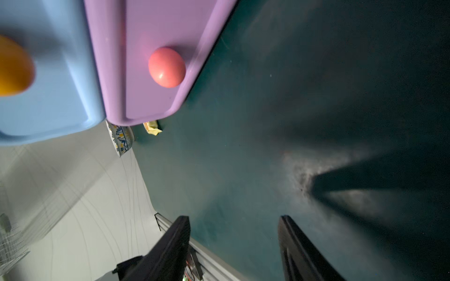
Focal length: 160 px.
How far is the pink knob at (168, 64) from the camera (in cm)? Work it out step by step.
Real span ≈ 2.3 cm
Endpoints: (155, 81), (178, 53)
Span in the image = √((178 − 155)² + (81 − 53)²) = 36 px
Depth = focal length × real span ÷ span in the image = 160 × 2.3 ÷ 36 = 10.2 cm
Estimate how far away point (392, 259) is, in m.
0.079
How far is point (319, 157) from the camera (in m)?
0.092
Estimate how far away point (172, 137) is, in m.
0.247
